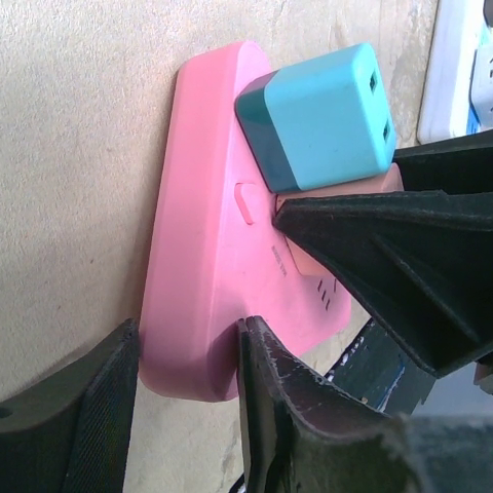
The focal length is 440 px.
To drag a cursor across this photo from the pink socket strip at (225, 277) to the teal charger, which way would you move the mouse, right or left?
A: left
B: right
B
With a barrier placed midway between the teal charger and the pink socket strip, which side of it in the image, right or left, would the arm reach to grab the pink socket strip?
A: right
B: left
B
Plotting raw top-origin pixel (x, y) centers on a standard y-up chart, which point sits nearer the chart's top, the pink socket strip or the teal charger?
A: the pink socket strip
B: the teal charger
A
